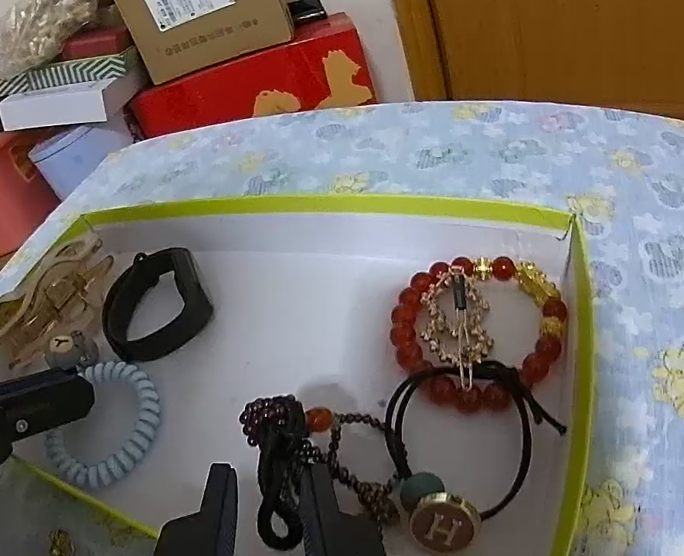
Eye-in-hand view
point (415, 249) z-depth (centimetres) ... 20.7
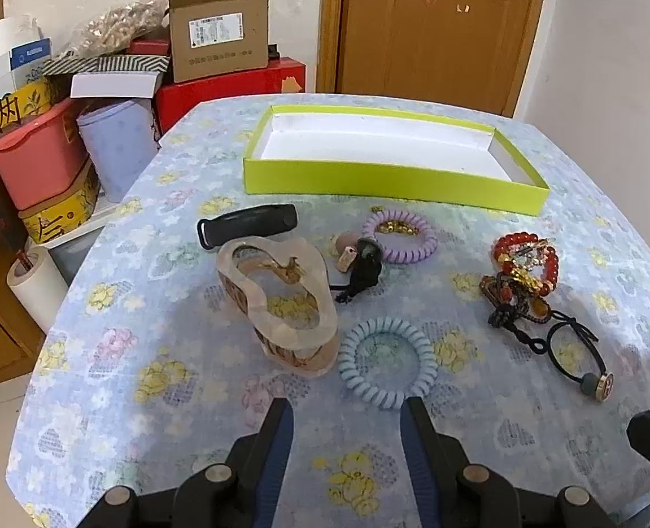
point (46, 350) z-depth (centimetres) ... 17.0
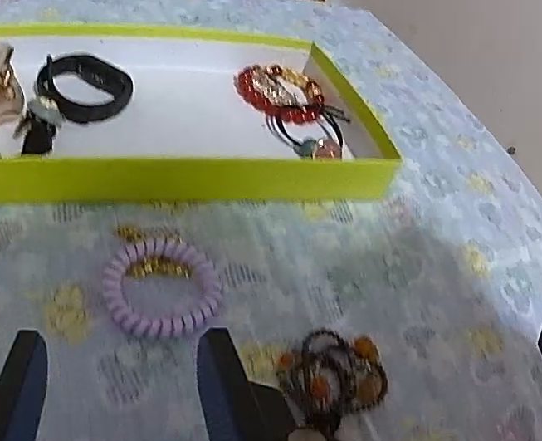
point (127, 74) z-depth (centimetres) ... 34.8
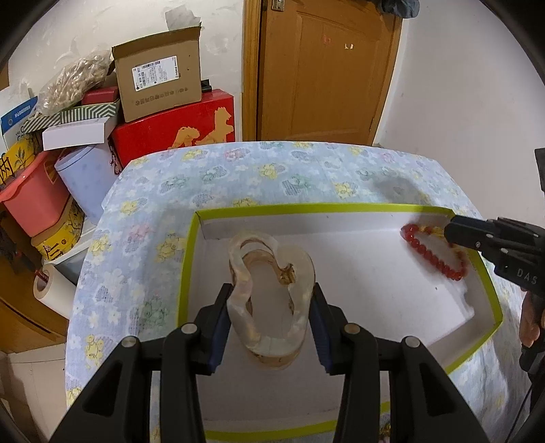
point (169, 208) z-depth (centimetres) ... 19.9
